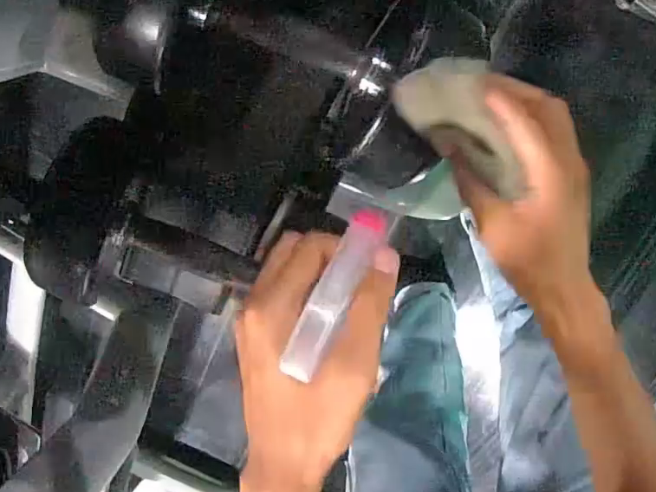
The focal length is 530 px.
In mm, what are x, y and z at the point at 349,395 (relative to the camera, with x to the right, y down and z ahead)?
(9, 68, 236)

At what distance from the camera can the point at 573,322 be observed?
0.291 metres

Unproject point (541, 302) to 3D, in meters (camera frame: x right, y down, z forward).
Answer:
(0.125, 0.033, 0.294)

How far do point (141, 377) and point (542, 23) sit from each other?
3.159 ft

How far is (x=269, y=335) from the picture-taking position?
0.248 meters

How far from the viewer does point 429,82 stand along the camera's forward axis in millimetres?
277

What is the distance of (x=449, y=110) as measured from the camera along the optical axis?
0.278 metres

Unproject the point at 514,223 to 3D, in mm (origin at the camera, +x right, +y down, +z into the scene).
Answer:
(105, -13, 288)

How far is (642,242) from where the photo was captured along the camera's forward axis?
0.950 m

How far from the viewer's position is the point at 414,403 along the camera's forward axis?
740 mm

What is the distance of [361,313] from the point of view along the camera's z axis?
0.242 meters

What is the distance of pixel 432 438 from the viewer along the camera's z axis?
672mm

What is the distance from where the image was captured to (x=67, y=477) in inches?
26.12
